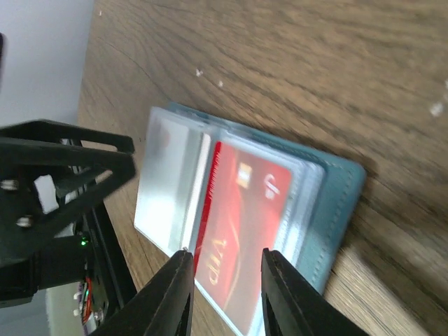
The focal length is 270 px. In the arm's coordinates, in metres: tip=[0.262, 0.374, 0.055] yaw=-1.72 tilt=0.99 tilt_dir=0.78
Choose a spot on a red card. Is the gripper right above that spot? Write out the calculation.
Red card: at (248, 188)
Spot straight below the gripper: (284, 254)
Offset right in the image ≈ -0.018 m
Offset up in the image ≈ 0.029 m
Image right, in the arm's axes = (cos(yaw), sin(yaw)) = (cos(-1.72), sin(-1.72)) = (-0.149, -0.989)
Image up, in the arm's axes = (-sin(yaw), cos(yaw)) = (0.989, -0.149)
Move = offset right × image right + offset up × image up = -0.018 × (-0.149, -0.989) + 0.029 × (0.989, -0.149) = (0.031, 0.013) m
Goal = tip + move = (0.262, 0.374) + (0.031, 0.013) = (0.293, 0.387) m
Distance to move = √(0.031² + 0.013²) = 0.034 m
Lined up (within 0.02 m)? 0.034 ≥ 0.02, so no
